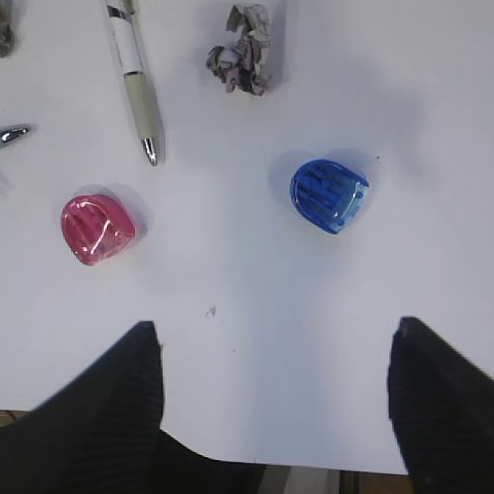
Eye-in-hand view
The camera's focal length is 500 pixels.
Prompt: To point my fingers straight at the white pen at x=143, y=105, up or down in my image?
Response: up

Prompt: What left/right and up/down correction puts the small paper scrap at x=237, y=64 dead ahead of the jaws? No need to be exact.
Response: left: 15 mm, up: 40 mm

Prompt: How much farther forward along the approach axis is the blue pencil sharpener at x=328, y=192 than the fingertips? No need to be exact.
Response: 162 mm

Prompt: What depth would a depth sensor at the camera report for the pink pencil sharpener at x=97, y=225? No need to be exact.
Response: 304 mm

Prompt: Identify whether the white pen at x=143, y=105 is left or right of the gripper in the image.
Response: left

Prompt: Say the depth of the white pen at x=143, y=105. No need to be exact.
Response: 299 mm

Prompt: How much reach is still needed along the approach axis to get level with the small paper scrap at x=237, y=64? No need to be exact.
Response: 190 mm

